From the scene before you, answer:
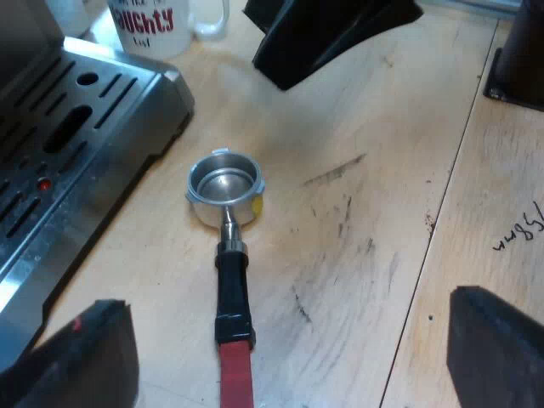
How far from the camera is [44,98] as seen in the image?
0.439 m

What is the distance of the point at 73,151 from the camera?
1.322ft

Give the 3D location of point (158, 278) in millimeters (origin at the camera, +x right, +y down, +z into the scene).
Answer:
(-94, 48, 403)

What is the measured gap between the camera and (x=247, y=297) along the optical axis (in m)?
0.373

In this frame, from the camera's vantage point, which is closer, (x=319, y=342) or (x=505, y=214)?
(x=319, y=342)

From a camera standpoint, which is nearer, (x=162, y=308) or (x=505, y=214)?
(x=162, y=308)

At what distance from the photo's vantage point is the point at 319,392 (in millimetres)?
352

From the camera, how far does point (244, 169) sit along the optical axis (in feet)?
1.412

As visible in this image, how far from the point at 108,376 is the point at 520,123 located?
0.481 metres

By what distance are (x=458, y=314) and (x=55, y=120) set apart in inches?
15.47

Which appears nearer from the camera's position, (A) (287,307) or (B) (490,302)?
(B) (490,302)

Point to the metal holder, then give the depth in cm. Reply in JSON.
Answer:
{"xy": [223, 189], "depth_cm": 43.0}

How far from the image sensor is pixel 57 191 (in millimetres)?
381

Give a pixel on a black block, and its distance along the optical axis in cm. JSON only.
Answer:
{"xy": [518, 64], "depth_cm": 47.9}

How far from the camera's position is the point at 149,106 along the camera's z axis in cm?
43.7

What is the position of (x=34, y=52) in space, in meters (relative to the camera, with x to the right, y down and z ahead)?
(-0.217, -0.147, 0.462)

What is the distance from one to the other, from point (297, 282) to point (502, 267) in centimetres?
16.0

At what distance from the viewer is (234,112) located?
1.663 ft

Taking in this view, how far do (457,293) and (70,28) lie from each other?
1.863ft
